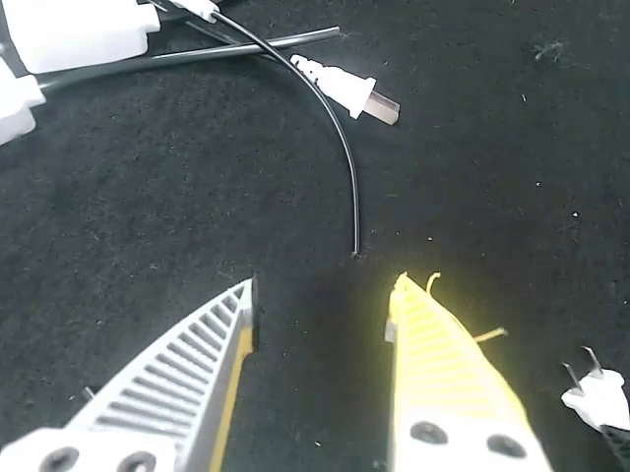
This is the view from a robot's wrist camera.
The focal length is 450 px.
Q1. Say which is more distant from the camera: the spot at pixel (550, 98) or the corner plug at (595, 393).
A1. The spot at pixel (550, 98).

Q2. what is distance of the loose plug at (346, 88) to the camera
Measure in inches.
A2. 7.6 in.

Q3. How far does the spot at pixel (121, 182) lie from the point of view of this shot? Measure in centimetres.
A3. 18.4 cm.

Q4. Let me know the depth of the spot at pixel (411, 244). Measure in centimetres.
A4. 19.6 cm.

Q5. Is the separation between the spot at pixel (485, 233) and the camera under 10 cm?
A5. No.

